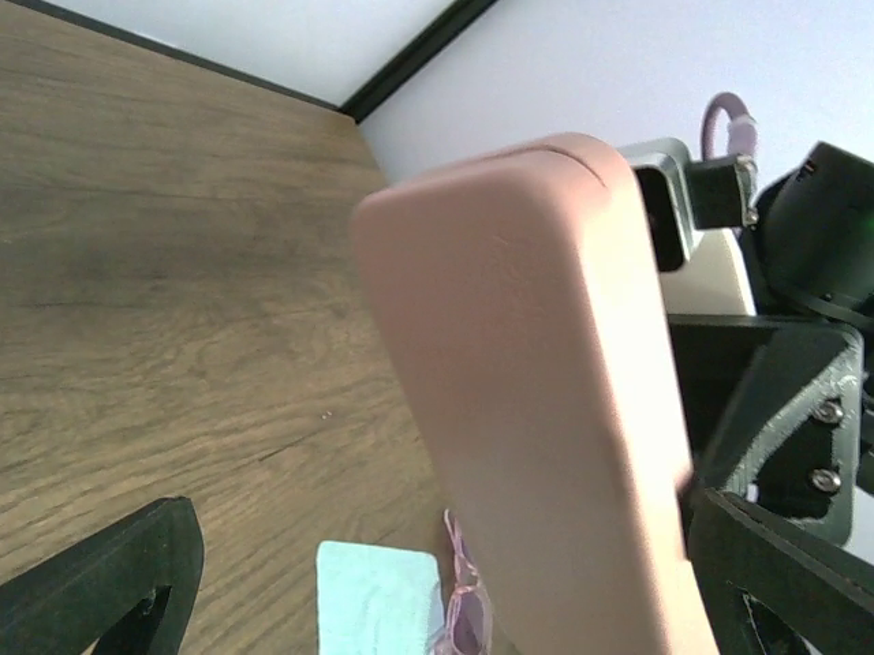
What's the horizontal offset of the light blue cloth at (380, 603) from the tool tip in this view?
2.0 in to the left
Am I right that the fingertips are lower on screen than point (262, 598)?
No
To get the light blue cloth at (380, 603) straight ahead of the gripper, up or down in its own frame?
Down
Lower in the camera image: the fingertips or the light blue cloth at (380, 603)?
The light blue cloth at (380, 603)
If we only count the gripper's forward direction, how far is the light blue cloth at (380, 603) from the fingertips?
Roughly 8.5 in
